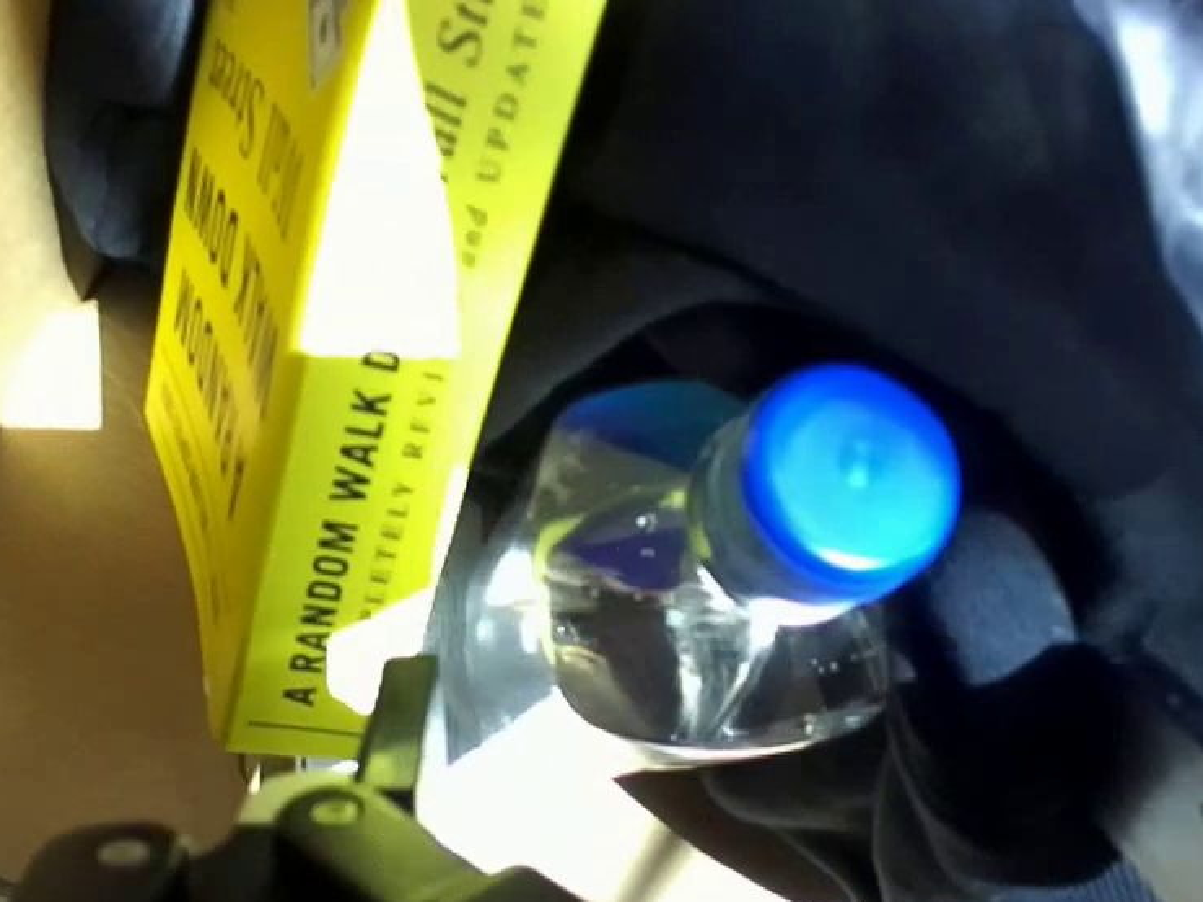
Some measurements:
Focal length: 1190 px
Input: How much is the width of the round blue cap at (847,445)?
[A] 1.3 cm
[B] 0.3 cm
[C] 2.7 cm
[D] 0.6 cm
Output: C
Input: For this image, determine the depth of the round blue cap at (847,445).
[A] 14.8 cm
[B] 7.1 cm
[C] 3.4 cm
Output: A
